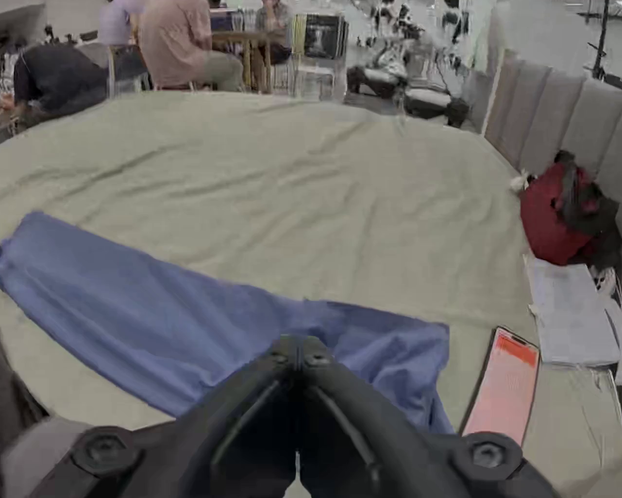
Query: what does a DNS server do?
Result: Translates domain names to IP addresses
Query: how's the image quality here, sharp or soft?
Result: Soft and a bit blurry
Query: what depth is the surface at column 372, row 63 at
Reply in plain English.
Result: Roughly 311.1 cm from the viewpoint.
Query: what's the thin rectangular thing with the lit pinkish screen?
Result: It's a phone lying face up.
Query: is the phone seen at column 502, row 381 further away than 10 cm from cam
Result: yes
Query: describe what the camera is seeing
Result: A gripper is over a large surface covered in pale cloth, with folded blue fabric, a phone and papers on it, and people seated in the background.
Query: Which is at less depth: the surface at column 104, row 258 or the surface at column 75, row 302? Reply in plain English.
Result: The surface at column 75, row 302 is closer to the camera.
